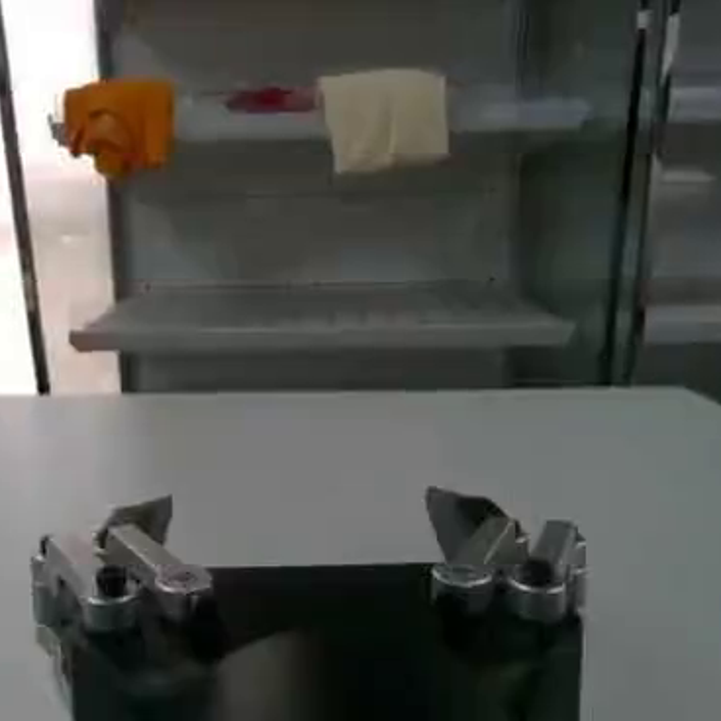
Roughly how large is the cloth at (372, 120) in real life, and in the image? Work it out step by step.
Real size ≈ 18.9 cm
Edges: (328, 126), (445, 112)
Size in the image = √((445 - 328)² + (126 - 112)²) = 118 px
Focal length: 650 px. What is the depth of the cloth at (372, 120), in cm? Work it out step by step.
Depth = focal length · real size / size in the image = 650 · 18.9 / 118 = 104.1 cm
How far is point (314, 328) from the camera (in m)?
1.154
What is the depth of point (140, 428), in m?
0.547
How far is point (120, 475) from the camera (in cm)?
46.3
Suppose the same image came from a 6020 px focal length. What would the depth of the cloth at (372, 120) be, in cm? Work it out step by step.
Depth = focal length · real size / size in the image = 6020 · 18.9 / 118 = 964.2 cm
